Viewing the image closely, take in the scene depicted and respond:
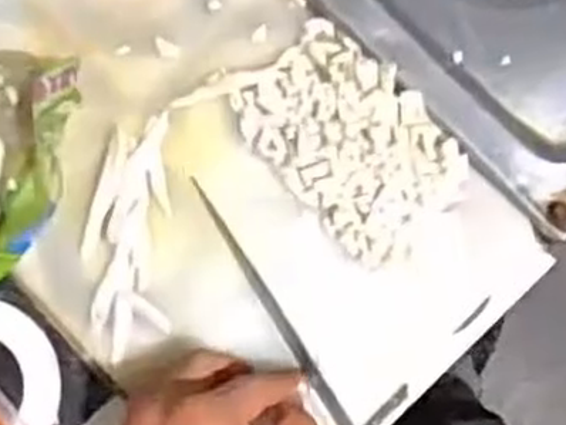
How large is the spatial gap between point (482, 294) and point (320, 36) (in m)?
0.151

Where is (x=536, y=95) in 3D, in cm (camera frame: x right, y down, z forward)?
(12.8, -5.9, 50.9)

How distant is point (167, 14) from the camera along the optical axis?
1.650ft

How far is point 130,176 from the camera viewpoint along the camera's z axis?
485 millimetres

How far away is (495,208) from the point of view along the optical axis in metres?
0.495

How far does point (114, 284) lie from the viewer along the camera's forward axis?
18.88 inches

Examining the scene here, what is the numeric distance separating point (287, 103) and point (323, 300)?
0.099 metres

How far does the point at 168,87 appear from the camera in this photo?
1.638ft

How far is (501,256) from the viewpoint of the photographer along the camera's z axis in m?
0.498

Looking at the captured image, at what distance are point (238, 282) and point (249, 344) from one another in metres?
0.031

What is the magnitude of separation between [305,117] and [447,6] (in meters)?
0.092

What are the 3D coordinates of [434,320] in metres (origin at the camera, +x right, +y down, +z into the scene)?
(0.073, 0.052, 0.489)

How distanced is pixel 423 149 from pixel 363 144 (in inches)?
1.19

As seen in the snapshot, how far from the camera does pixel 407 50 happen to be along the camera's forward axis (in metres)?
0.493

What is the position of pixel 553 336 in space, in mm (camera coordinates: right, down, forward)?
(341, 156, 1286)

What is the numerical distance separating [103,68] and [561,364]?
3.092 feet

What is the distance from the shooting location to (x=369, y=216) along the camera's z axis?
486 millimetres

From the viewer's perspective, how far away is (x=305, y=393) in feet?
1.557

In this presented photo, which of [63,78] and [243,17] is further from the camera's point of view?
[243,17]
